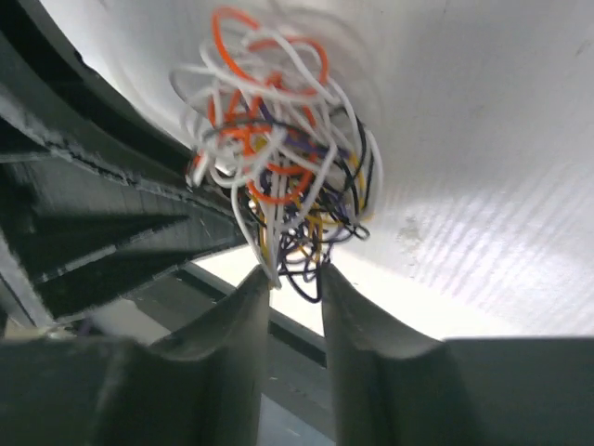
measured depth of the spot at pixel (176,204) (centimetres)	12.0
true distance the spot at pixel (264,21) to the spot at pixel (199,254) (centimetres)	8.7
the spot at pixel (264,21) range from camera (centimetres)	12.3
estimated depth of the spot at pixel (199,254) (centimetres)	14.1
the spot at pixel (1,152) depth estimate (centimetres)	8.3
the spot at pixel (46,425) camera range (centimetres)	2.9
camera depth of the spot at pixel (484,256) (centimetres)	13.4
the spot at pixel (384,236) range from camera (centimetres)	15.4
